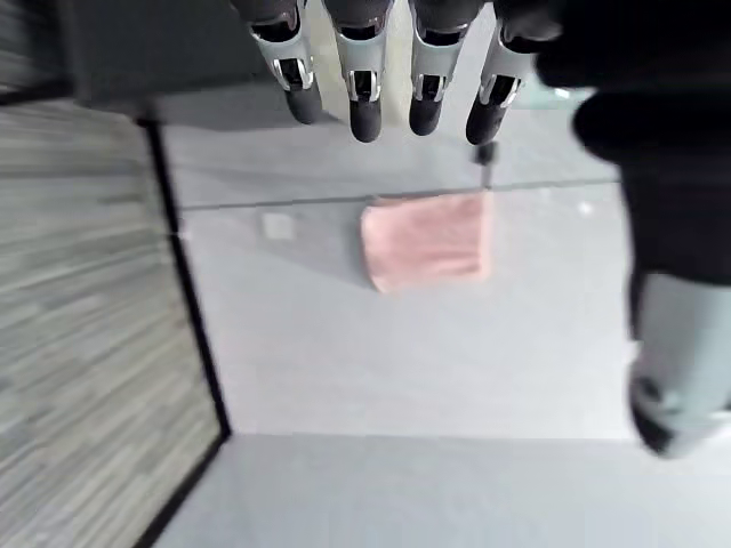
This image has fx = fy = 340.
The camera sees pixel (x=506, y=273) at a depth of 89.4 centimeters.
Depth comparison of pixel (x=516, y=163) and pixel (x=489, y=340): the farther is pixel (x=489, y=340).
Pixel (x=97, y=475) has a depth from the camera of 80.5 centimeters.
Taking depth into account, pixel (x=311, y=192) and pixel (x=506, y=273) are 56.2 centimeters apart.
The distance separating pixel (x=489, y=340) and pixel (x=516, y=163) is roughly 46.4 centimeters.
Pixel (x=311, y=192) appears at a camera distance of 93.9 centimeters.
From the viewpoint of this photo, pixel (x=434, y=200) is 86.4 centimeters away.
